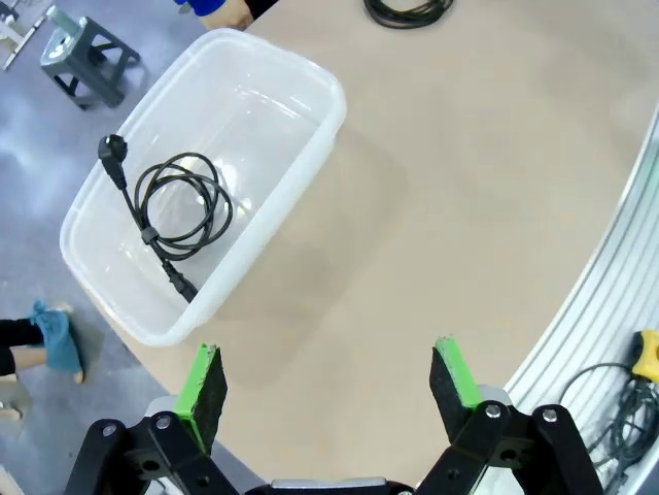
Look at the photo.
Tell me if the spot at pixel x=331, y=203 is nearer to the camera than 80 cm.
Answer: Yes
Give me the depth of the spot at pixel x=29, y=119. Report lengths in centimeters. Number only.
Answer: 165.6
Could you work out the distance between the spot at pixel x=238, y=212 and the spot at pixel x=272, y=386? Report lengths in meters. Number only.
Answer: 0.217
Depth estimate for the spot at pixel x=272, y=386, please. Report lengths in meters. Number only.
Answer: 0.429
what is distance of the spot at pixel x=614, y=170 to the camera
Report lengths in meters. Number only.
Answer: 0.414
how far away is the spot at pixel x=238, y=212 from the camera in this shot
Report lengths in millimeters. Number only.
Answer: 456
